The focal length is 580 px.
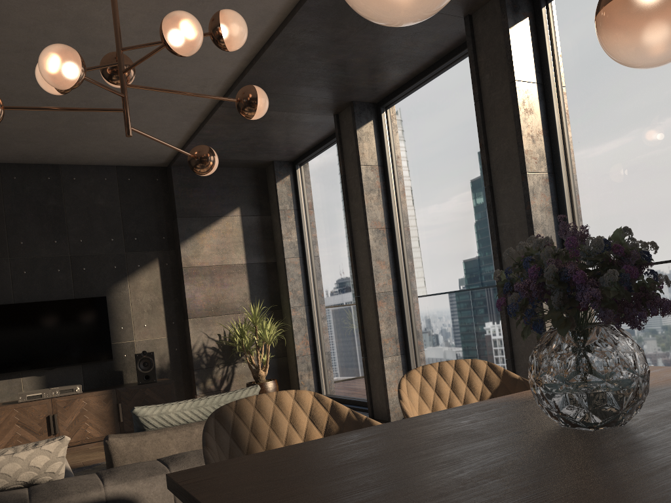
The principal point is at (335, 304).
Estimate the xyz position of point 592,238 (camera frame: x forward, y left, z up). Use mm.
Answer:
(1023, -453, 118)

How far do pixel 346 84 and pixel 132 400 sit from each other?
3820 mm

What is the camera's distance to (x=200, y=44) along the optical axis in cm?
261

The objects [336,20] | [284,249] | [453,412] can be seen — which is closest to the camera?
[453,412]

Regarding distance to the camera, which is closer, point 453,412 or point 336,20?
point 453,412

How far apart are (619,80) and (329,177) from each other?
3543 mm

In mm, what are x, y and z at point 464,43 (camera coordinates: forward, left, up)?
(4425, -985, 1996)

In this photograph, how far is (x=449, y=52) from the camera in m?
4.58

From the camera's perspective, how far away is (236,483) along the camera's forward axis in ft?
3.25

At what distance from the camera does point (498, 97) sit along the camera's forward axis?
3.88m

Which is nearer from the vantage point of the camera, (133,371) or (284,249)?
(133,371)

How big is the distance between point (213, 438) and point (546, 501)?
976mm

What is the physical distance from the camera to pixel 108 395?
5.97 m

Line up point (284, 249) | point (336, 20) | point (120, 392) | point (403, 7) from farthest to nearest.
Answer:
point (284, 249) > point (120, 392) > point (336, 20) > point (403, 7)

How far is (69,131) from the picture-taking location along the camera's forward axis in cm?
545

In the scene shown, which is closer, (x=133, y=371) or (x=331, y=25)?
(x=331, y=25)

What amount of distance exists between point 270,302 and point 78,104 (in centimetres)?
320

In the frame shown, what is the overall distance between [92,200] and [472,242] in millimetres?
4332

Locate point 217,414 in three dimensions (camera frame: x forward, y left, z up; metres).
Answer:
(1.57, 0.32, -0.30)

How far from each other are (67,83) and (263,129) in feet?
11.5

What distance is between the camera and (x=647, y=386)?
1046 mm

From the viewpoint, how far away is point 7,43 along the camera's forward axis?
3.79 metres

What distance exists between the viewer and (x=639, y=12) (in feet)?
4.01
